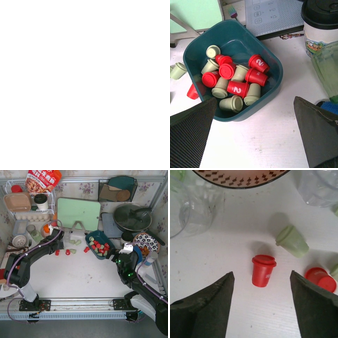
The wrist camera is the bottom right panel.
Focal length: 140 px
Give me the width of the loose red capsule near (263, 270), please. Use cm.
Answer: 2.8 centimeters
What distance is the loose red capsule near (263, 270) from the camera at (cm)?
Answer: 19.3 centimeters
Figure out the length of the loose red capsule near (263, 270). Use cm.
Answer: 4.8 centimeters
